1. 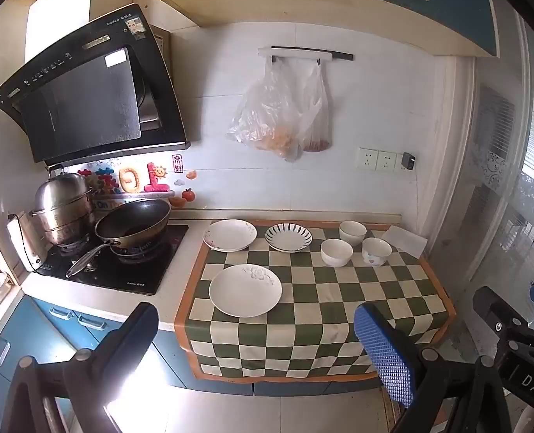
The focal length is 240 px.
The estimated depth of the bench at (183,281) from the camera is 68.7 centimetres.
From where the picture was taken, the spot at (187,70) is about 70.6 centimetres away.
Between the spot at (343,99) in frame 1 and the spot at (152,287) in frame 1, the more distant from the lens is the spot at (343,99) in frame 1.
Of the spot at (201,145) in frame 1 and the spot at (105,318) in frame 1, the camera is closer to the spot at (105,318) in frame 1.
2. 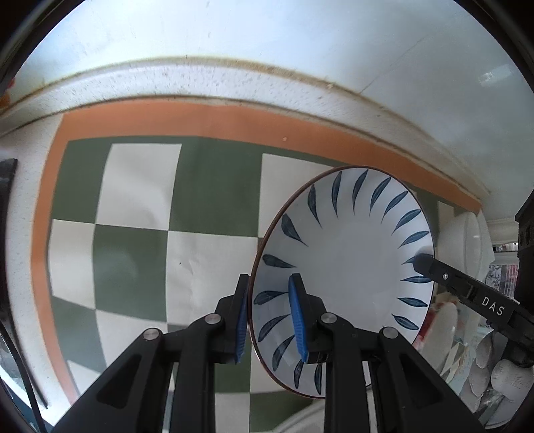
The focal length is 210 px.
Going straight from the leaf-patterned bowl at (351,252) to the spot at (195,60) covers 22.0 centimetres.
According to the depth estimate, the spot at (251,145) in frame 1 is 75.0 centimetres from the camera.
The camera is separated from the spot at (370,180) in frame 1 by 92.0 centimetres.
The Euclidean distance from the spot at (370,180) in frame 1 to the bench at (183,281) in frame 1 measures 80.5 centimetres.
